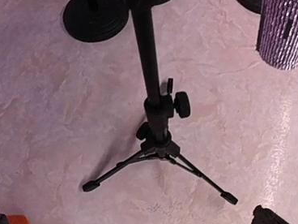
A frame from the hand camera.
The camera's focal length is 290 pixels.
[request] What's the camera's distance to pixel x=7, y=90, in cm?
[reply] Roughly 41.5 cm
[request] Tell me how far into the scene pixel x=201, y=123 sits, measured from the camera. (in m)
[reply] Roughly 0.392 m
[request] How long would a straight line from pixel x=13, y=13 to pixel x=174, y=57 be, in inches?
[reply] Roughly 12.3 in
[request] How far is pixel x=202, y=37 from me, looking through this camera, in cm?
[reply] Roughly 44.5 cm
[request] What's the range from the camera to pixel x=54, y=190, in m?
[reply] Roughly 0.360 m
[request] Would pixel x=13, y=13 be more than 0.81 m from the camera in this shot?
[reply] No
